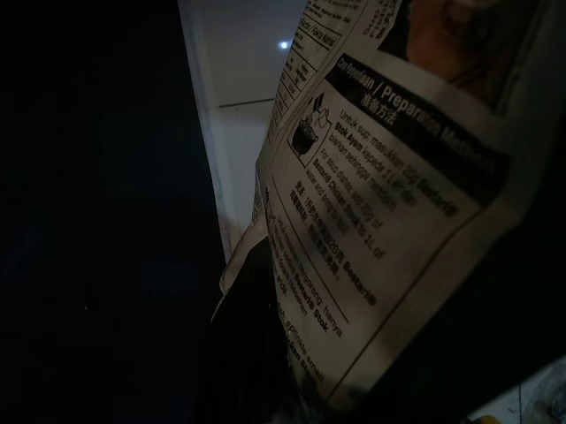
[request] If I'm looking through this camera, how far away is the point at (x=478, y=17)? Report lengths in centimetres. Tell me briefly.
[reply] Somewhere near 7.0 cm.
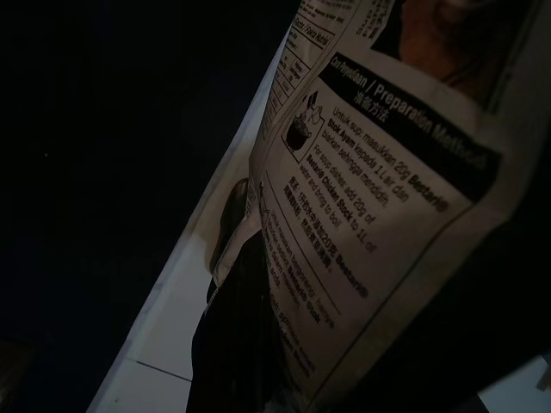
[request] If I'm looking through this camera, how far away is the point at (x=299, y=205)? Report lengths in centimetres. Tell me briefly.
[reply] Somewhere near 7.4 cm.
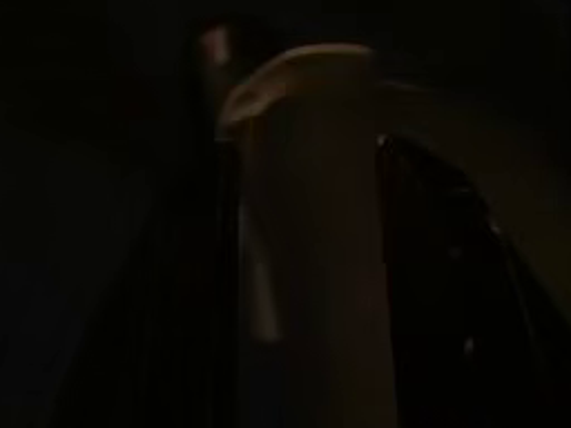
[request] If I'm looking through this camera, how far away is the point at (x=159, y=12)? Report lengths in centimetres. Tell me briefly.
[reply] Somewhere near 58.2 cm.
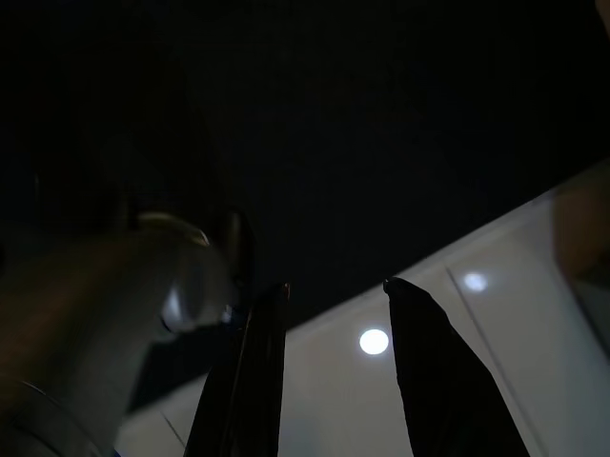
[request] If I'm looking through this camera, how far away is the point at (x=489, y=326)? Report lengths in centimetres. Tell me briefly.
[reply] Somewhere near 65.2 cm.
